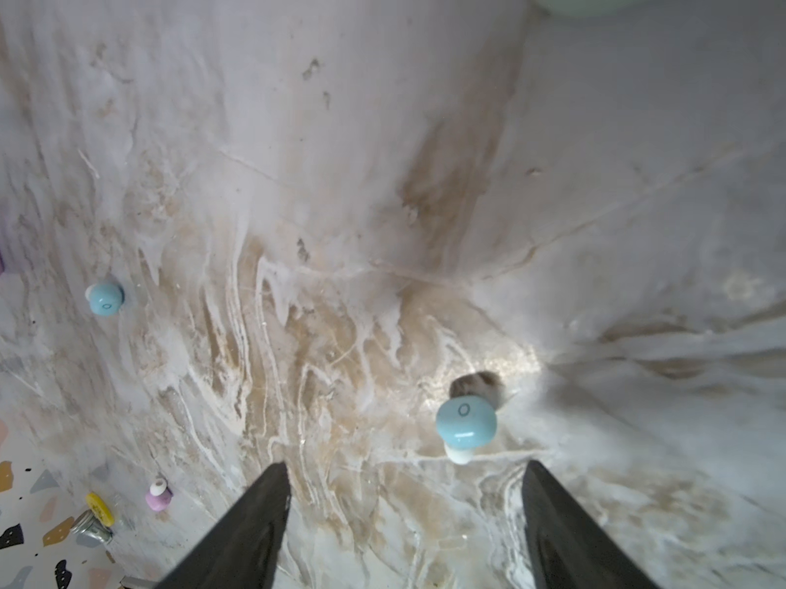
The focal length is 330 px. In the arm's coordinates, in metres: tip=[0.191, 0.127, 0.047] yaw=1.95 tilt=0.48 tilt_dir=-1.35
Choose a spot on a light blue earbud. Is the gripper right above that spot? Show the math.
Light blue earbud: pixel (466, 420)
Going straight down, the gripper lands at: (439, 424)
Offset right in the picture ~ 0.010 m
Offset up in the picture ~ 0.006 m
Picture right, in the arm's axes = (cos(yaw), sin(yaw)) = (cos(1.95), sin(1.95)) = (-0.370, 0.929)
Picture up, in the arm's axes = (-sin(yaw), cos(yaw)) = (-0.929, -0.370)
Move = offset right * picture right + offset up * picture up = 0.010 * (-0.370, 0.929) + 0.006 * (-0.929, -0.370) = (-0.009, 0.007) m
Target = tip + move = (0.191, 0.127) + (-0.009, 0.007) = (0.182, 0.134) m
Length of the move = sqrt((-0.009)**2 + 0.007**2) = 0.011 m
Lined up (within 0.02 m)? 0.011 < 0.02, so yes
